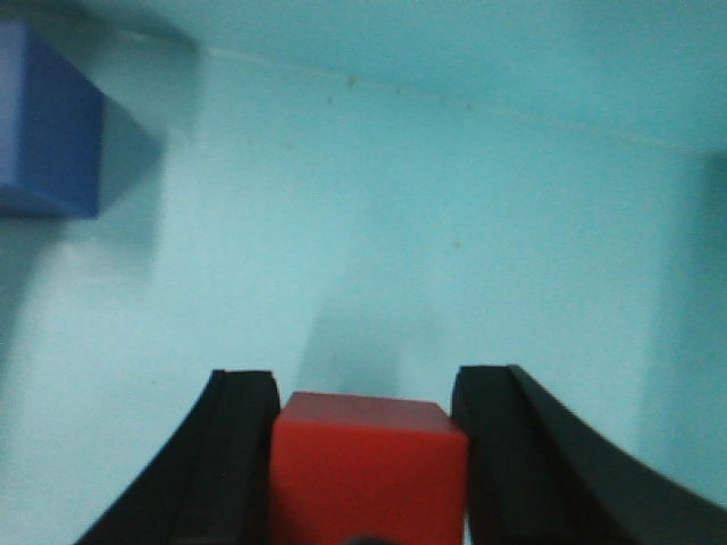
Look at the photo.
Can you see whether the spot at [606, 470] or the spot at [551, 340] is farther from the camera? Farther: the spot at [551, 340]
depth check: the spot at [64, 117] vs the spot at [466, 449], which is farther The spot at [64, 117].
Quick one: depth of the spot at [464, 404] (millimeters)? 97 millimeters, roughly.
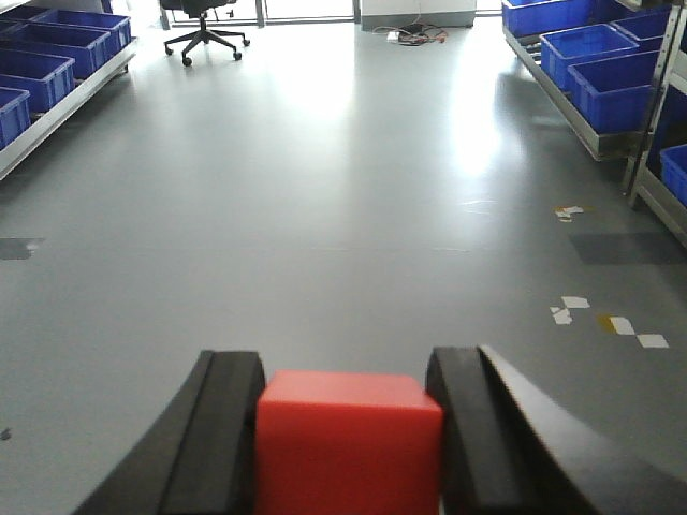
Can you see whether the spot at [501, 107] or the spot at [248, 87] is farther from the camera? Farther: the spot at [248, 87]
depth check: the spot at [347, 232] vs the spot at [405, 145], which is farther The spot at [405, 145].
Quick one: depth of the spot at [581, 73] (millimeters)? 2194 millimeters, roughly.
